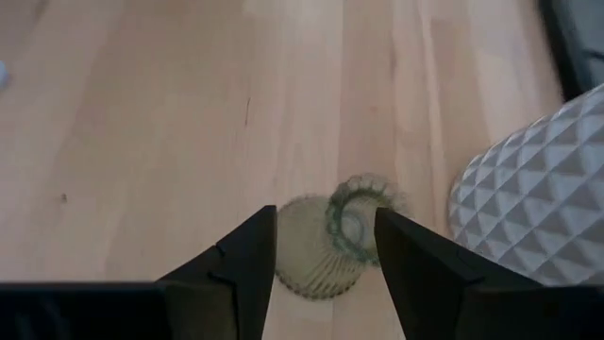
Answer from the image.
Operator: What's the camera depth reading for the plant pot near (538,197) (inches)?
Robot: 6.4 inches.
Operator: Which way must you shift to be aligned with the plant pot near (538,197): left or right?
Robot: Right.
